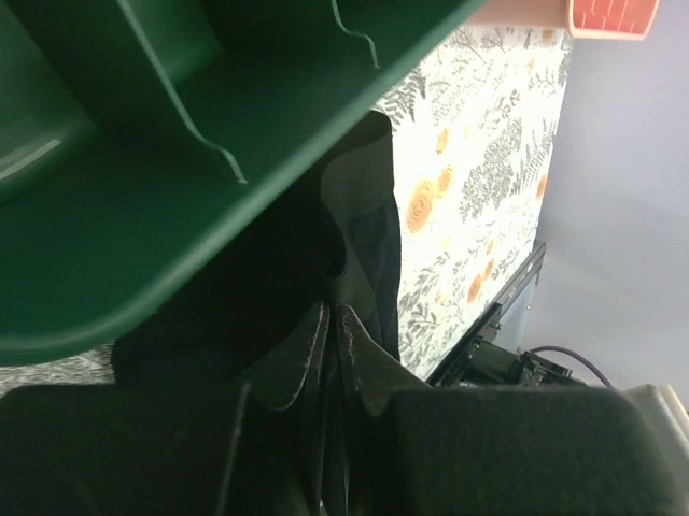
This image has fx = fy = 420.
The range from the camera to the point at (433, 219) is 374 millimeters.
The range from the camera to the point at (153, 63) is 89 millimeters.
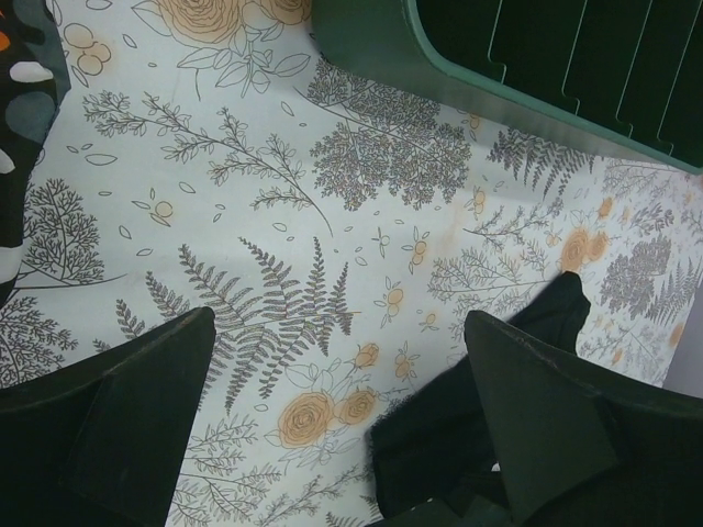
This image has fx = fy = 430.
The range from the camera to the point at (577, 372) is 89 millimeters.
The range from the camera to the point at (538, 46) is 224 millimeters.
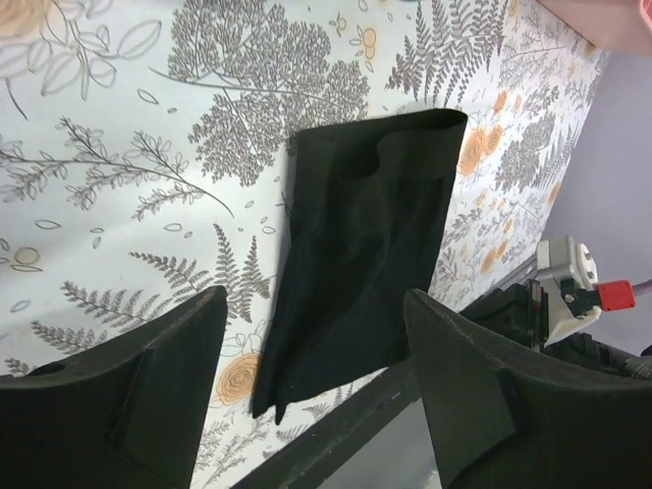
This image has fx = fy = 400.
The range from the camera to the point at (494, 387) is 73 millimeters.
The range from the camera to the point at (554, 39) is 411 millimeters.
